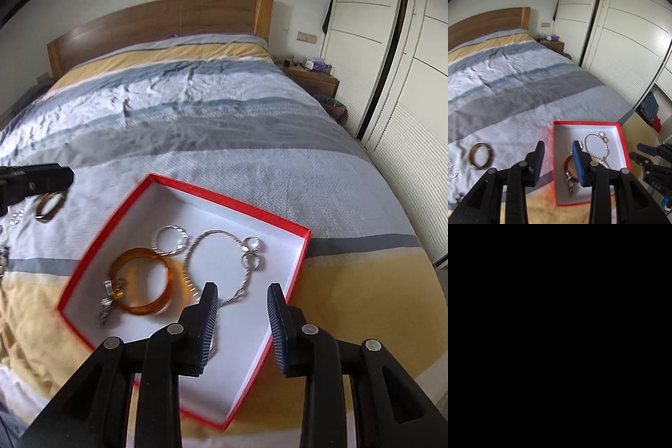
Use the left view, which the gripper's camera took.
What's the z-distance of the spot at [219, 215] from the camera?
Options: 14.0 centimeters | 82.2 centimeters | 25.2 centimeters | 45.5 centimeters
25.2 centimeters
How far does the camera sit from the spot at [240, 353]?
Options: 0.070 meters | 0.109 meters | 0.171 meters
0.171 meters
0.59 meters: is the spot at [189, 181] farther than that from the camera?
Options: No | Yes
No
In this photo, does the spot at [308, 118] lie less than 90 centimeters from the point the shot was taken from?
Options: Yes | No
Yes
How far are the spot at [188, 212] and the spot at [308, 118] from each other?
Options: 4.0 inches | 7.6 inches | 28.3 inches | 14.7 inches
14.7 inches
